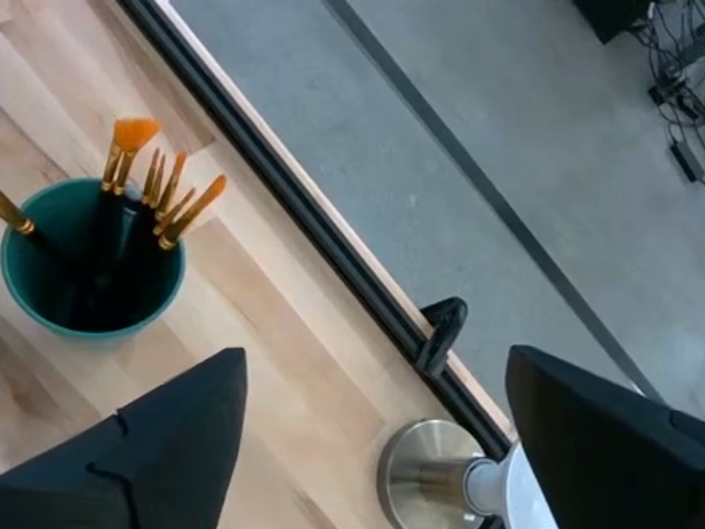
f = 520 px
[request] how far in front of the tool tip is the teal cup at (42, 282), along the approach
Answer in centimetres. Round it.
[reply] Looking down the gripper's axis, the fingertips are behind the teal cup at (42, 282) by 18 centimetres.
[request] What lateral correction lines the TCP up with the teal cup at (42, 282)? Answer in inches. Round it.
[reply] Laterally, the teal cup at (42, 282) lies away from the gripper tips by 7 inches to the left.
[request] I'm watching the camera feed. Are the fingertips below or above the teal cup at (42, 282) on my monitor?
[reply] The fingertips appear below the teal cup at (42, 282) in the picture.
